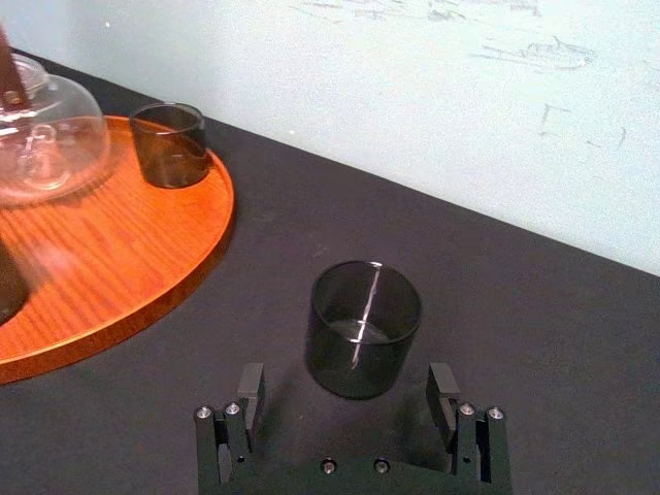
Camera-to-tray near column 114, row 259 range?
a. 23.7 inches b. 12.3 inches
b
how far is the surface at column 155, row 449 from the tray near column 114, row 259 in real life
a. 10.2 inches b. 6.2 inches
b
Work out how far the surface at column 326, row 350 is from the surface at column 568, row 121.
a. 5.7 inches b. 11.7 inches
b
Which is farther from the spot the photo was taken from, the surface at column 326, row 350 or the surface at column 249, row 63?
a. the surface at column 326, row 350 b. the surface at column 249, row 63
b
